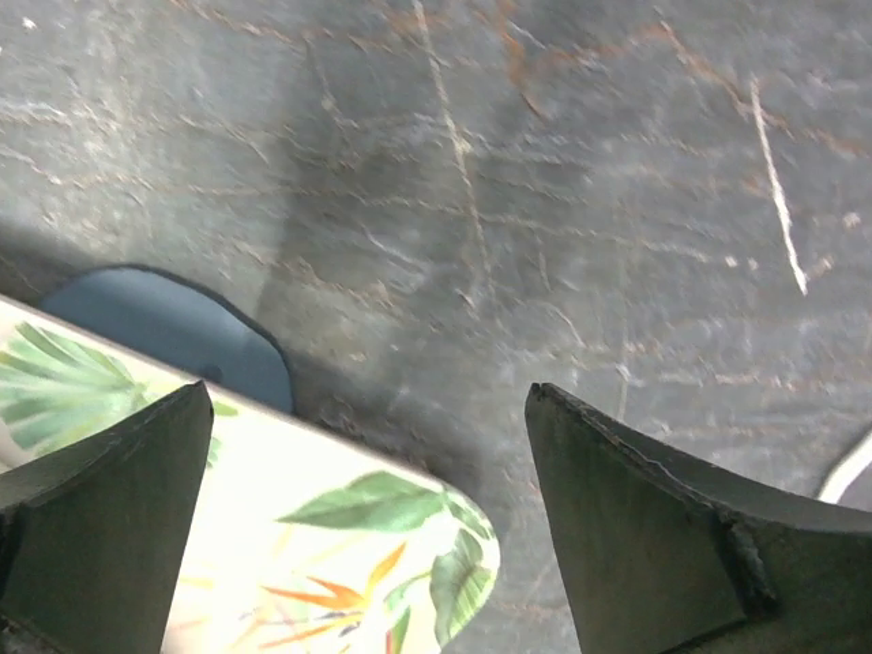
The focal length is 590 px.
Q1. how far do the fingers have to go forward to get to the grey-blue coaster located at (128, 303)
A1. The grey-blue coaster located at (128, 303) is 3.1 cm ahead.

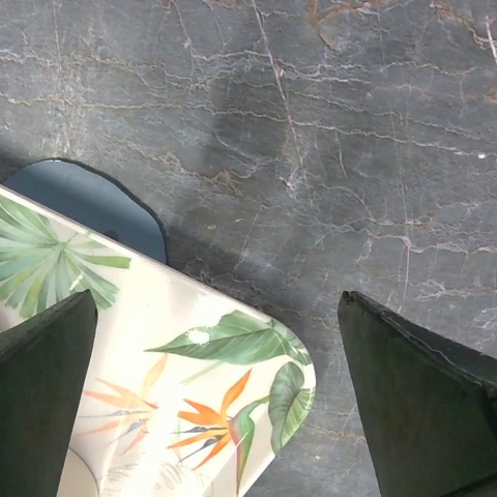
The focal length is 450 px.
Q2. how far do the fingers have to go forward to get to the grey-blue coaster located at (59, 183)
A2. The grey-blue coaster located at (59, 183) is 6.1 cm ahead.

